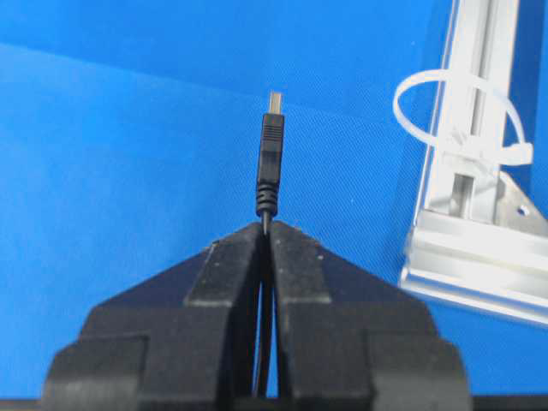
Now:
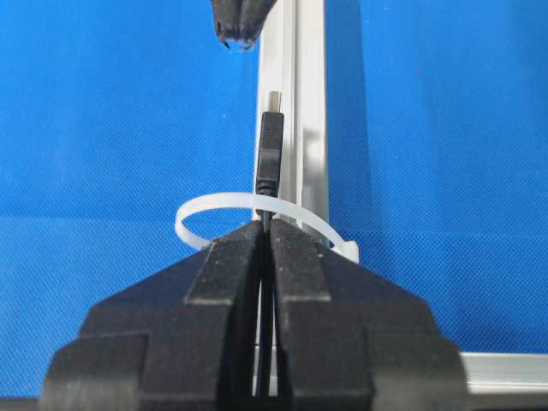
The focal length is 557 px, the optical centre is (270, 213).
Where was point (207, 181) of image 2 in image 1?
[392, 91]
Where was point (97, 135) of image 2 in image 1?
[303, 40]
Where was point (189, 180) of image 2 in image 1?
[377, 88]
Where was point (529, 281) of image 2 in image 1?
out of view
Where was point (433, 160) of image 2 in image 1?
out of view
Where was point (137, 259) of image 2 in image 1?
[327, 141]
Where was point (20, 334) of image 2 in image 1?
[229, 179]
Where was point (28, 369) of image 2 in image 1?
[233, 206]
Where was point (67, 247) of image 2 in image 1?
hidden
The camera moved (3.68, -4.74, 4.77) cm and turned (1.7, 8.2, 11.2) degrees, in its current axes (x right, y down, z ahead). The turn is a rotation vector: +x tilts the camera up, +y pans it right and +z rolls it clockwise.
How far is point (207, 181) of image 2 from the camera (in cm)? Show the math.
In image 1: (392, 91)
Lens distortion: small
With the camera's turn undone = (392, 91) rotated by (-1.7, -8.2, -11.2) degrees = (287, 97)
Disparity in y = 97 - 181 = -84 px
Pixels from centre = 97 - 213 = -116 px
Depth = (focal length · move down - pixels from centre · move ahead) / disparity = (557 · (-4.74) - (-116) · 4.77) / (-84) = (-2640.18 - (-553.32)) / (-84) = -2086.86 / (-84) = 24.8 cm
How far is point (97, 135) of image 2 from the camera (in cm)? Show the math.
In image 1: (303, 40)
Lens distortion: small
With the camera's turn undone = (303, 40) rotated by (-1.7, -8.2, -11.2) degrees = (191, 62)
Disparity in x = 191 - 97 = 94 px
Pixels from centre = 191 - 270 = -79 px
Depth = (focal length · move right - pixels from centre · move ahead) / disparity = (557 · 3.68 - (-79) · 4.77) / 94 = (2049.76 - (-376.83)) / 94 = 2426.59 / 94 = 25.8 cm
